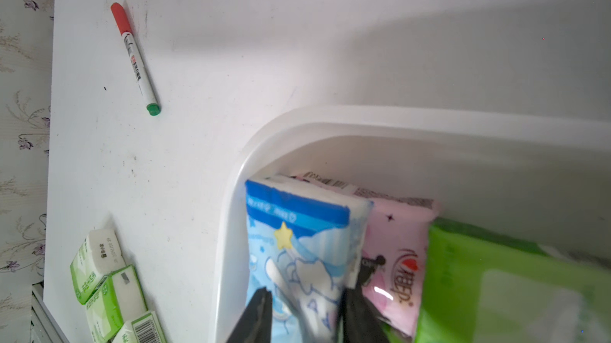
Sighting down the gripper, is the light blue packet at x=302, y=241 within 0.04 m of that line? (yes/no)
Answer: Yes.
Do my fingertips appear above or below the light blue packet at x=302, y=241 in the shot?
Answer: Below.
